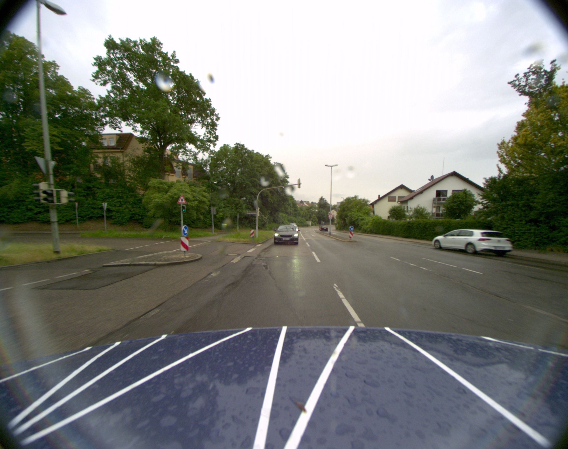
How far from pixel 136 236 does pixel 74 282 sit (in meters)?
13.0

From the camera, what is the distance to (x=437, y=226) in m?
20.1

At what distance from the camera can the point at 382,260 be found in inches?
348

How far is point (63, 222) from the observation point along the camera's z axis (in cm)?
2067

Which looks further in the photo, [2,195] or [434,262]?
[2,195]

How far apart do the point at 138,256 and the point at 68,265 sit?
241cm

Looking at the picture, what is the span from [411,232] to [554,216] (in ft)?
40.1

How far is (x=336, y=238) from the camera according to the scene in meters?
21.9

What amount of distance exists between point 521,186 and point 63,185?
42605 millimetres

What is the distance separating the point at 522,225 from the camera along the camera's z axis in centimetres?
1262

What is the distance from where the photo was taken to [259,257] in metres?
10.00

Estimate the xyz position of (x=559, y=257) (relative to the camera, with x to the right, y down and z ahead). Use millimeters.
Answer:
(14502, 1632, 10540)

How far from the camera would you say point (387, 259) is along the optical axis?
8.93 metres

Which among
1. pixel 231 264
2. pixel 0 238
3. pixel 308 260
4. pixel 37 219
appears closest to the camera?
pixel 231 264

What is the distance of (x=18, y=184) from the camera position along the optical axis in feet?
59.7

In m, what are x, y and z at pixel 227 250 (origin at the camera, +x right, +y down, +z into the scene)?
(-3.51, 1.44, 12.07)

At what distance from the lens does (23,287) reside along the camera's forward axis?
525cm

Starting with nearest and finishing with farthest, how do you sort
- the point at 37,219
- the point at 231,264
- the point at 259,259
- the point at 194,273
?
the point at 194,273, the point at 231,264, the point at 259,259, the point at 37,219

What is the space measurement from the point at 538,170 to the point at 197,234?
84.5ft

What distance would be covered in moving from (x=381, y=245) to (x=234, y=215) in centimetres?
2446

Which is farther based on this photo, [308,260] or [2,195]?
[2,195]

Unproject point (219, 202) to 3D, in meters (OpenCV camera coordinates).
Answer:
(-11.41, -4.17, 34.92)

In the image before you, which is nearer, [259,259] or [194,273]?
[194,273]
